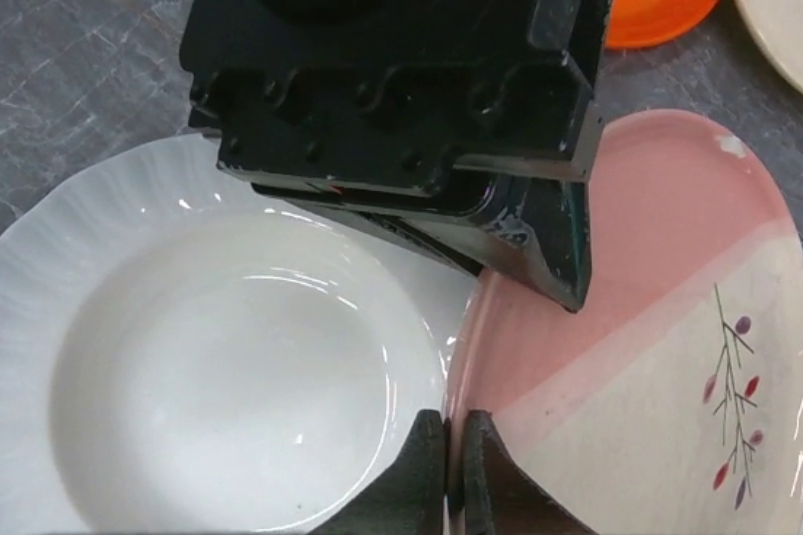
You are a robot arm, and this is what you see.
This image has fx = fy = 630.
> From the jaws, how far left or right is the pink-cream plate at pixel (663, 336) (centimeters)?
right by 6.7cm
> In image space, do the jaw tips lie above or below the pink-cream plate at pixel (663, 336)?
below
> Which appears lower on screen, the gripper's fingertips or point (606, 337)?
the gripper's fingertips
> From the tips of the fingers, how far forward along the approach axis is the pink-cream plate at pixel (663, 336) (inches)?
2.1in
